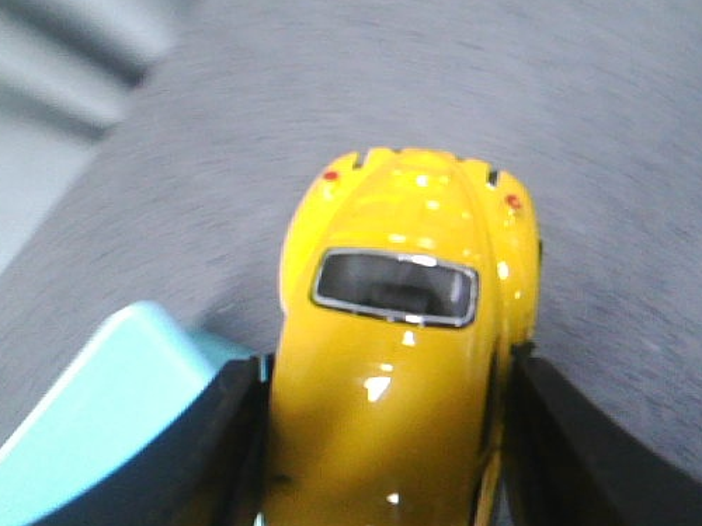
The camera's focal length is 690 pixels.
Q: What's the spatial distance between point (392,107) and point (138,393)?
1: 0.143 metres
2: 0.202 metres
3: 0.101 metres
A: 2: 0.202 metres
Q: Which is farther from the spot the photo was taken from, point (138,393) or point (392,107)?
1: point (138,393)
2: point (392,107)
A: 2: point (392,107)
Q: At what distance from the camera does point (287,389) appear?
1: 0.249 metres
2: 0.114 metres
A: 2: 0.114 metres
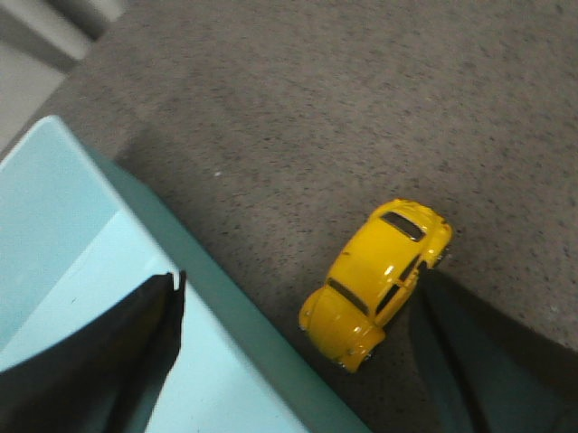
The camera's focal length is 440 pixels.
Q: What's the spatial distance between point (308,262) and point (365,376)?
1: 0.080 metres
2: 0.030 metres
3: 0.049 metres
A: 1: 0.080 metres
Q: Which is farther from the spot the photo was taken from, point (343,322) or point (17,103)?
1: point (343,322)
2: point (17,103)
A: 2: point (17,103)
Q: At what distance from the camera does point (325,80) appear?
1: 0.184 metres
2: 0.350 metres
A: 2: 0.350 metres
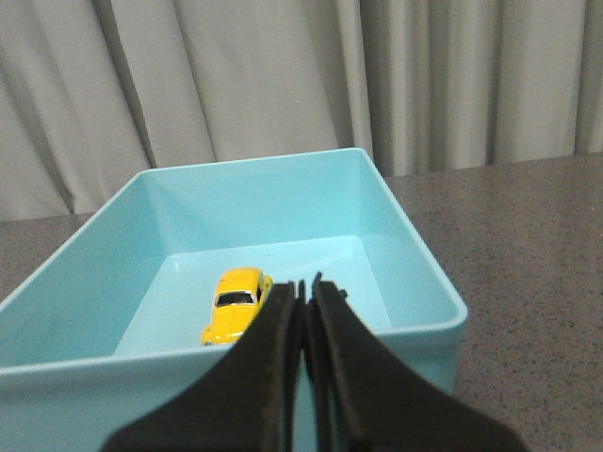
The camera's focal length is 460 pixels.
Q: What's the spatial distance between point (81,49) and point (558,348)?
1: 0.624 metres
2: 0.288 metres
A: 1: 0.624 metres
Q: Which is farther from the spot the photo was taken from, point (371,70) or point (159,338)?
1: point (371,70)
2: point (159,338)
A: 1: point (371,70)
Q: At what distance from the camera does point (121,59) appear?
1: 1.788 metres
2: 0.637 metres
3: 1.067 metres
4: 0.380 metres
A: 2: 0.637 metres
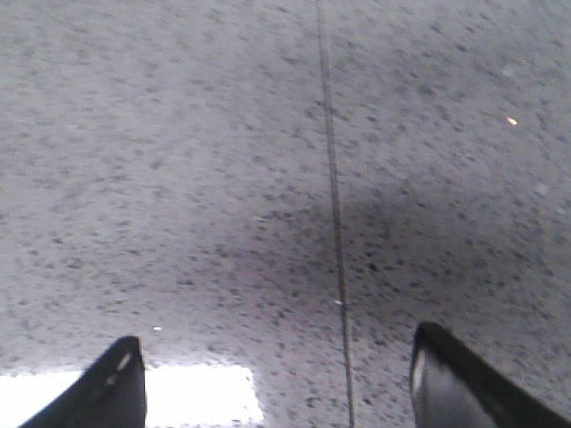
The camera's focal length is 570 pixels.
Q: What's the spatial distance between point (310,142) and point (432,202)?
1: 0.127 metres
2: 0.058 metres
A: 2: 0.058 metres
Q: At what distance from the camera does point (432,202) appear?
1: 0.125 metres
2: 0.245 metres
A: 2: 0.245 metres
